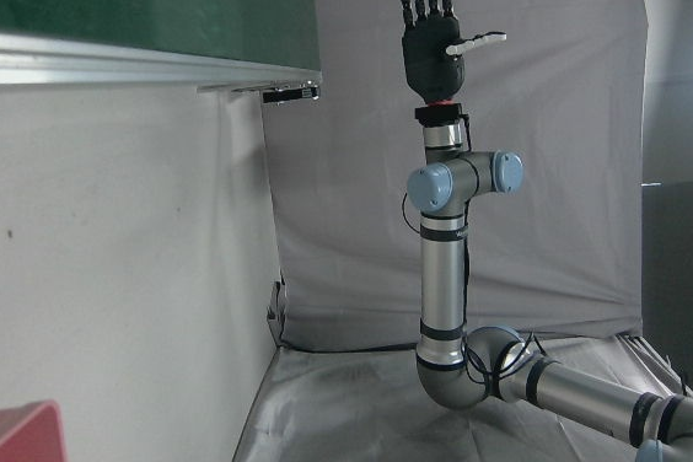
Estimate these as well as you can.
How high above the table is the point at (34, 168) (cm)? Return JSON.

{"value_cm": 0.0}

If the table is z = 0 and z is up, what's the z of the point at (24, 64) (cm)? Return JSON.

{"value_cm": 19.8}

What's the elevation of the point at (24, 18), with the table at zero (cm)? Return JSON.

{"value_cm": 19.7}

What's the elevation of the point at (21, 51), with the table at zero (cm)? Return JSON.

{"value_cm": 19.8}

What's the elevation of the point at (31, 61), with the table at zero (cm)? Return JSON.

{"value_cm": 19.8}

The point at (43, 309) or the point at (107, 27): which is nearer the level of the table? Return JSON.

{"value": "point at (43, 309)"}

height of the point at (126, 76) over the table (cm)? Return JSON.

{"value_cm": 19.7}

